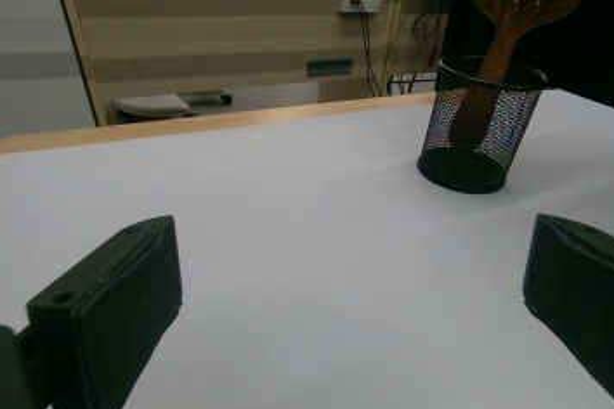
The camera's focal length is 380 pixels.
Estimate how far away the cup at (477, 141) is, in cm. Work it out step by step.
Actual size ≈ 9.4 cm
Edges: (467, 193), (490, 83)
Apparent size = √((490 − 467)² + (193 − 83)²) = 112 px
Depth = focal length × actual size ÷ apparent size = 380 × 9.4 ÷ 112 = 31.9 cm
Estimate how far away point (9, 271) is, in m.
0.222
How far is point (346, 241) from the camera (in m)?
0.266
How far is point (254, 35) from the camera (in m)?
1.370
